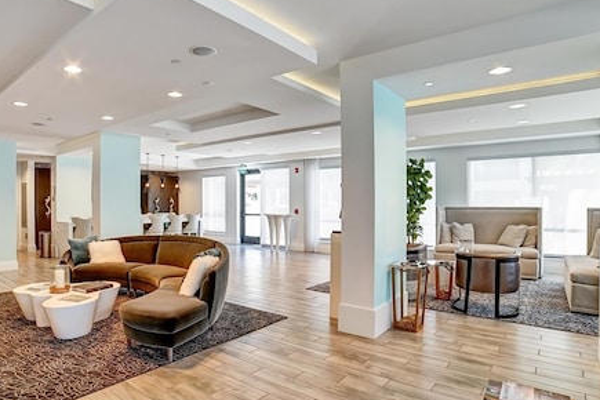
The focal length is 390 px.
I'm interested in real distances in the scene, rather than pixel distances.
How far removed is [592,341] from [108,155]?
7225 mm

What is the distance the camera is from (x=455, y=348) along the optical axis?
12.4ft

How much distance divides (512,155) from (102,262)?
7.74 meters

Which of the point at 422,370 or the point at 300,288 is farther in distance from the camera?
the point at 300,288

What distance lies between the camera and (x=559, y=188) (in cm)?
783

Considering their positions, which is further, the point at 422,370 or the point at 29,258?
the point at 29,258

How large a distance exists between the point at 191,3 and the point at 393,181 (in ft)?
9.11

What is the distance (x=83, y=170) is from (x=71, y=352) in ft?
26.0

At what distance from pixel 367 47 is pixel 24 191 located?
10.8m

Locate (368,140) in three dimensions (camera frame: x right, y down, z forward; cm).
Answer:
(66, -59, 393)

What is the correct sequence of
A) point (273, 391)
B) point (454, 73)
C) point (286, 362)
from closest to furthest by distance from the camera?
1. point (273, 391)
2. point (286, 362)
3. point (454, 73)

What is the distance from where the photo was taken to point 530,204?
26.3 feet

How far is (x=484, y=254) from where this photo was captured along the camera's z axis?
5043 mm

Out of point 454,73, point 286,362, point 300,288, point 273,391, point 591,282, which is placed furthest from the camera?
point 300,288

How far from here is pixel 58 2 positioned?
2448 mm

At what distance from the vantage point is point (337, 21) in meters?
3.22

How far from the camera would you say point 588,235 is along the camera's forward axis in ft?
23.3

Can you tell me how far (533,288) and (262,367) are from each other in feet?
16.4

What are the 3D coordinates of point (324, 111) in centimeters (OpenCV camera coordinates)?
(34, -131, 583)

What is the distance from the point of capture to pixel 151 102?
4890 mm

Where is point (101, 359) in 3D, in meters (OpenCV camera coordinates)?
(-1.72, 1.38, 3.15)

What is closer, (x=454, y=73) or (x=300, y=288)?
(x=454, y=73)

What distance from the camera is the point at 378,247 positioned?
399 cm
